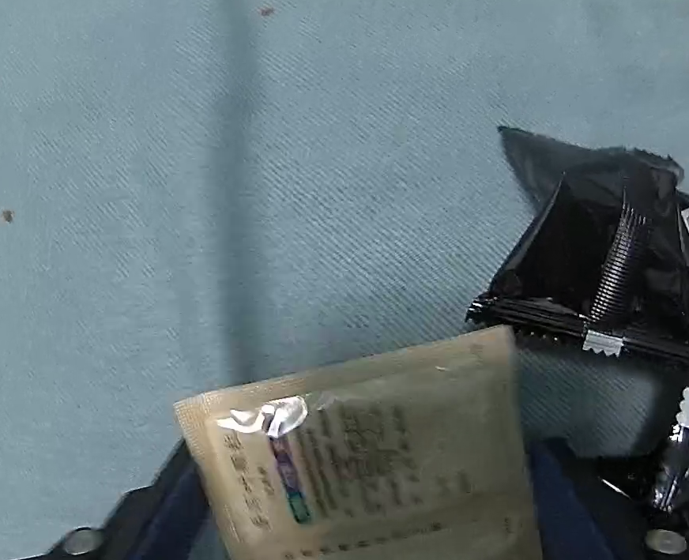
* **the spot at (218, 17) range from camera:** 13.3 centimeters
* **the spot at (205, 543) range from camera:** 10.5 centimeters
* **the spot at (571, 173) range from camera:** 9.3 centimeters
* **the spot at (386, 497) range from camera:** 9.6 centimeters
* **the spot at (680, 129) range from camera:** 11.8 centimeters
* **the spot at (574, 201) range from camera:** 9.0 centimeters
